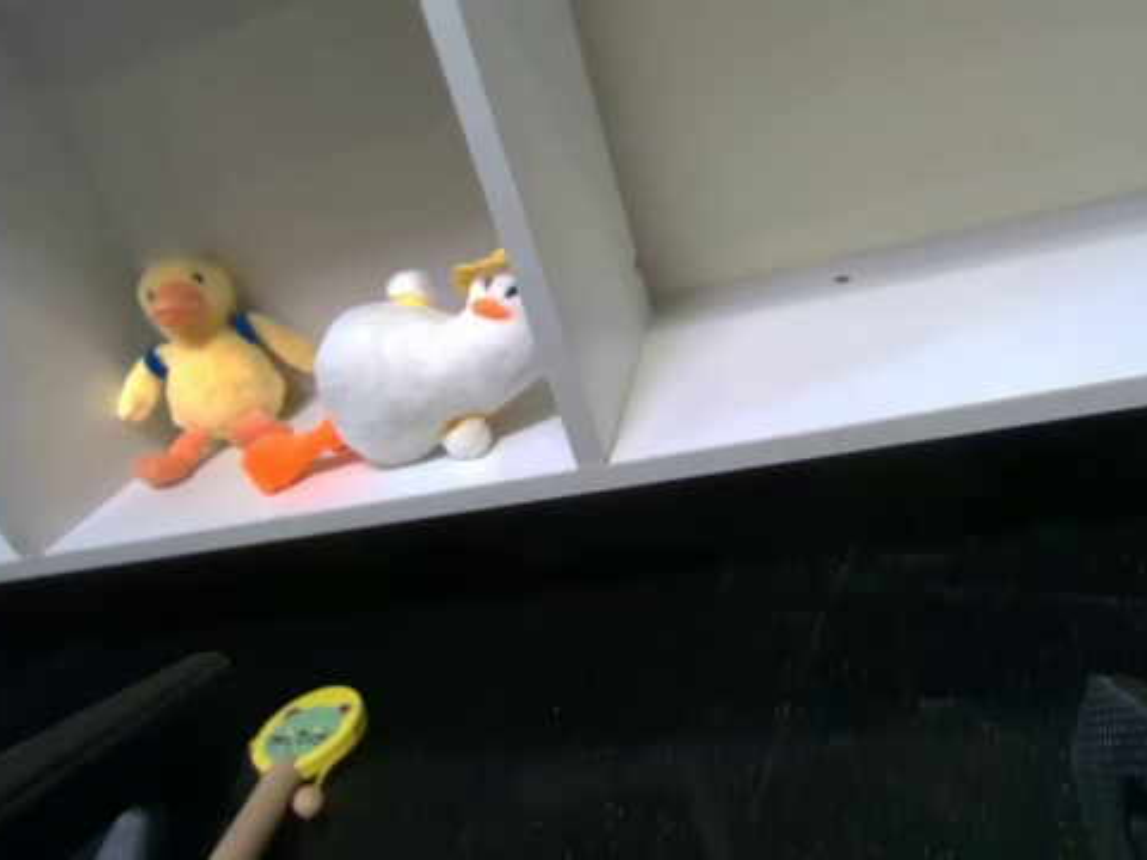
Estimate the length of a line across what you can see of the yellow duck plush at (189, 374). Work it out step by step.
Actual span ~ 8.6 cm
Edges: (136, 365), (282, 390)
Span in the image = sqrt((282 - 136)**2 + (390 - 365)**2) = 148 px
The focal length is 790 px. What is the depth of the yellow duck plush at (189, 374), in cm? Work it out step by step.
Depth = focal length * actual span / span in the image = 790 * 8.6 / 148 = 45.9 cm
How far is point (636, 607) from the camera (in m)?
0.373
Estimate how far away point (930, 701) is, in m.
0.283
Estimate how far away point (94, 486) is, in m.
0.439
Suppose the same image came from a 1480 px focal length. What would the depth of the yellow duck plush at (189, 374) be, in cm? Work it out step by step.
Depth = focal length * actual span / span in the image = 1480 * 8.6 / 148 = 86.0 cm
